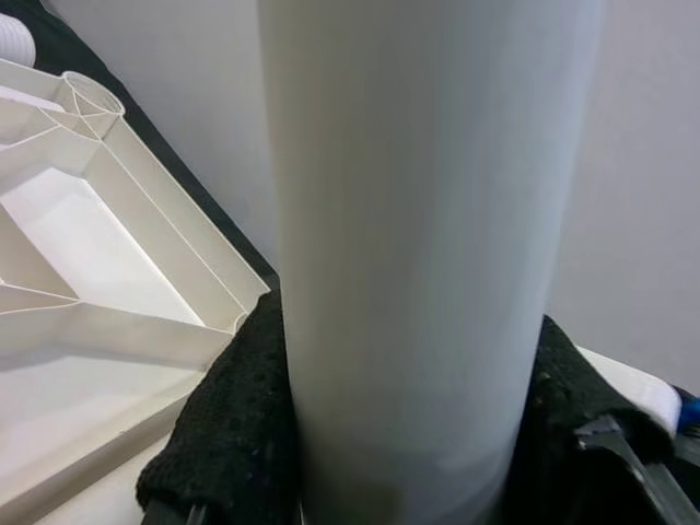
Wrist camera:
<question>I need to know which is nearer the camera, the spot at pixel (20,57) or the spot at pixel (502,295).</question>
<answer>The spot at pixel (502,295) is closer to the camera.</answer>
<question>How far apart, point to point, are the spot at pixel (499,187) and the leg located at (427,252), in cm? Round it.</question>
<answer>Just about 1 centimetre.</answer>
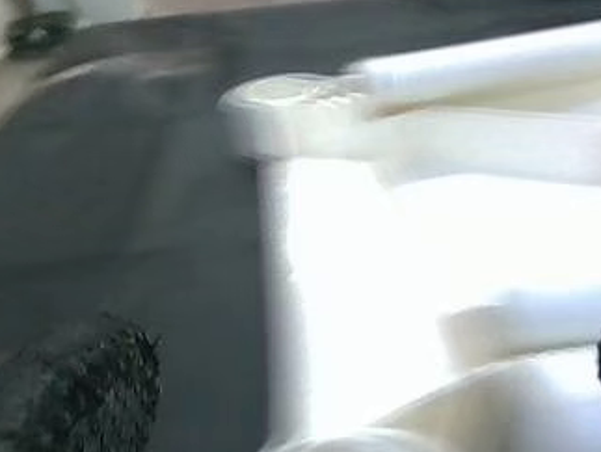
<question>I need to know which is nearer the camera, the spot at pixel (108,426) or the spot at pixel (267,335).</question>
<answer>The spot at pixel (108,426) is closer to the camera.</answer>
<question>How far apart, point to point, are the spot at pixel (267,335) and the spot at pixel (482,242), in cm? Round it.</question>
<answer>Just about 10 centimetres.</answer>
